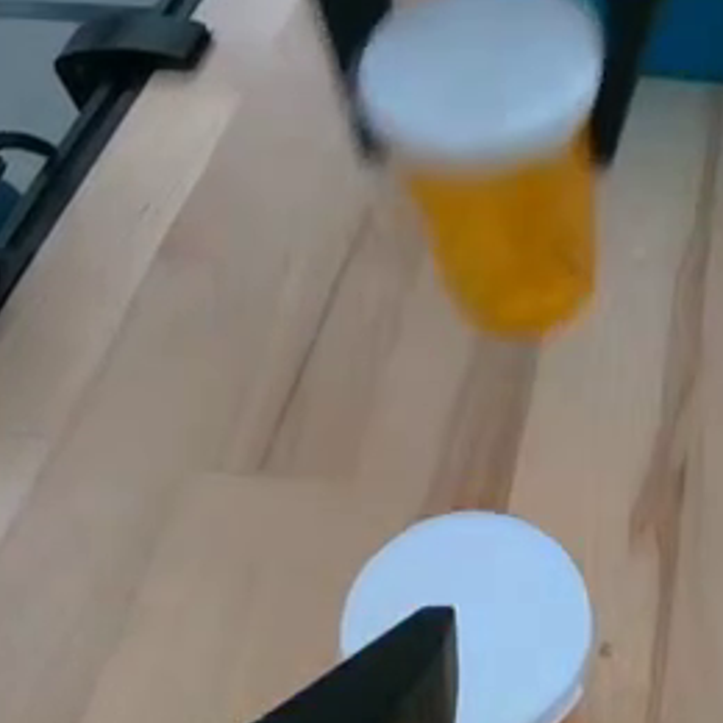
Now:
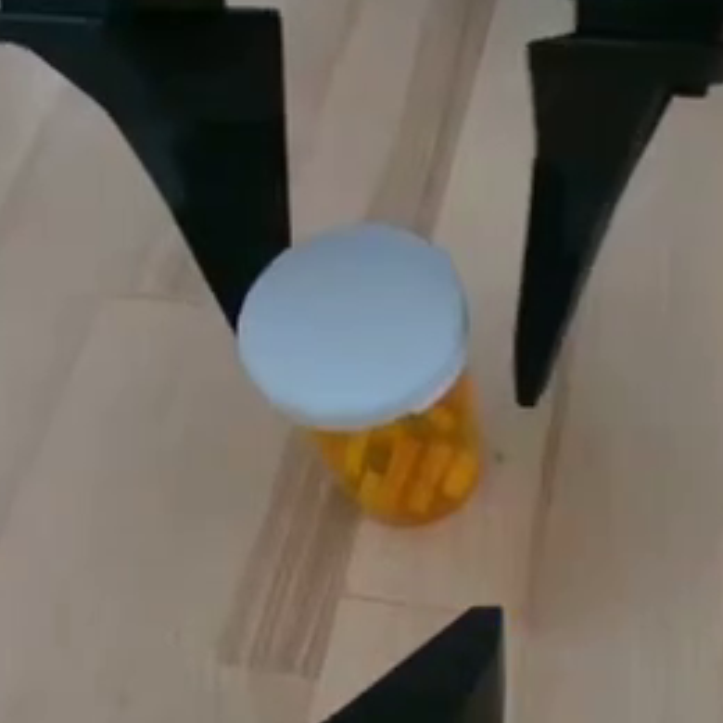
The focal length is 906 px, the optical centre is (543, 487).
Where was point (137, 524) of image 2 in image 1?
[225, 716]
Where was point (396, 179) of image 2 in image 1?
[487, 353]
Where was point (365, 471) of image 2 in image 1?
moved
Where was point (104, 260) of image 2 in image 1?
[193, 432]
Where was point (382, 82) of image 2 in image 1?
hidden
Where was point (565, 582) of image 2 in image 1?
out of view
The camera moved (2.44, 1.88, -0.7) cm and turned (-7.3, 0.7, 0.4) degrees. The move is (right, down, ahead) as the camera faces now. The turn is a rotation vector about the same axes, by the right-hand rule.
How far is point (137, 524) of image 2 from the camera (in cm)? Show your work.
Match in image 1: (225, 716)
Lens distortion: small
Without the rotation = (225, 716) rotated by (7.3, -0.7, -0.4) degrees = (221, 599)
Parallax in x = 221 - 137 = 84 px
Pixels from centre = 221 - 543 = -322 px
Depth = (focal length × move right - pixels from centre × move ahead) / parallax = (906 × 2.44 - (-322) × (-0.7)) / 84 = (2210.64 - 225.4) / 84 = 1985.24 / 84 = 23.6 cm
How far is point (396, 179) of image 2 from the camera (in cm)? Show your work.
Match in image 1: (487, 353)
Lens distortion: small
Without the rotation = (487, 353) rotated by (7.3, -0.7, -0.4) degrees = (473, 232)
Parallax in x = 473 - 396 = 77 px
Pixels from centre = 473 - 543 = -70 px
Depth = (focal length × move right - pixels from centre × move ahead) / parallax = (906 × 2.44 - (-70) × (-0.7)) / 77 = (2210.64 - 49) / 77 = 2161.64 / 77 = 28.1 cm
